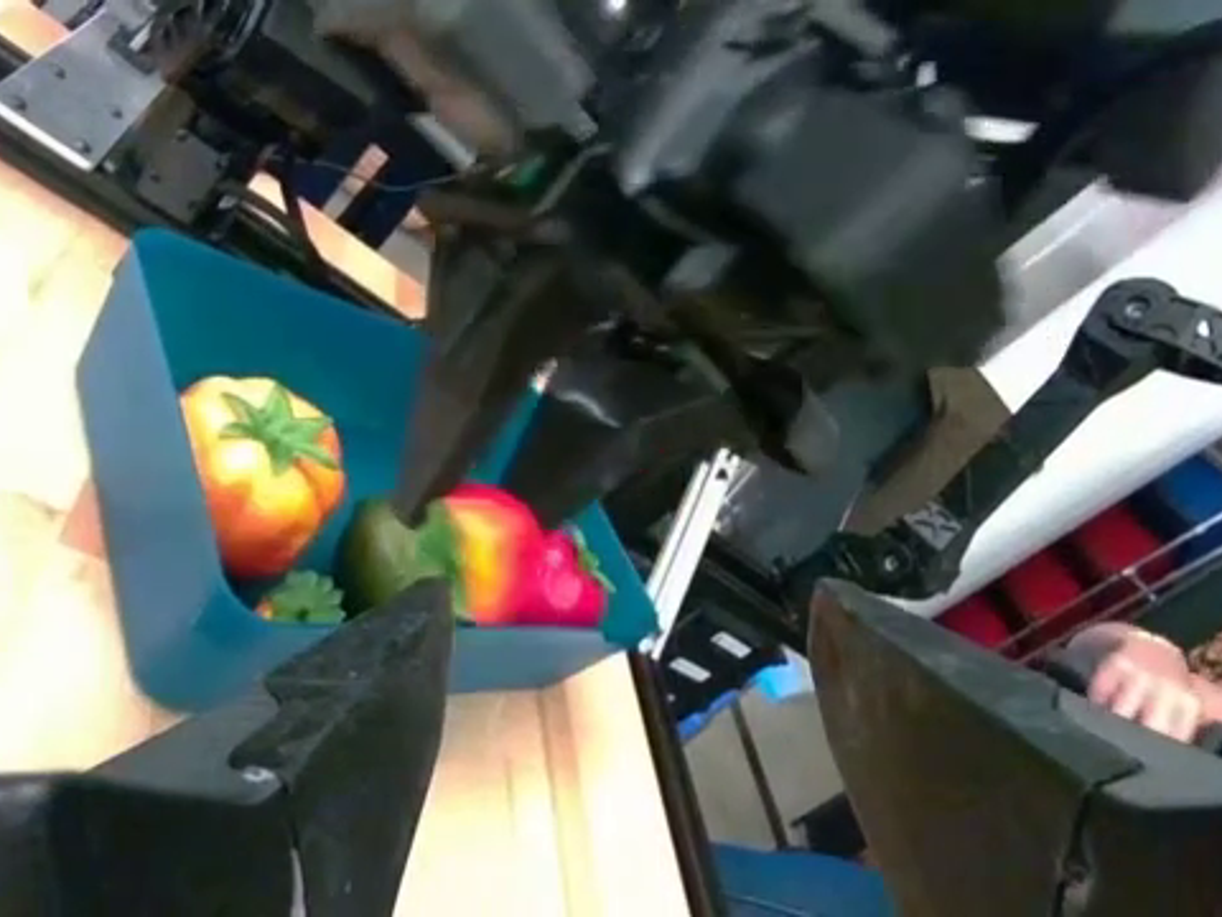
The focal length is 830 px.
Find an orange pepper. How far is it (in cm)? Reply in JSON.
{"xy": [260, 469], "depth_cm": 29.2}
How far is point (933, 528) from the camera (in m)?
0.70
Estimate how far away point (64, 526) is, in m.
0.29
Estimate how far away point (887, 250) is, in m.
0.16
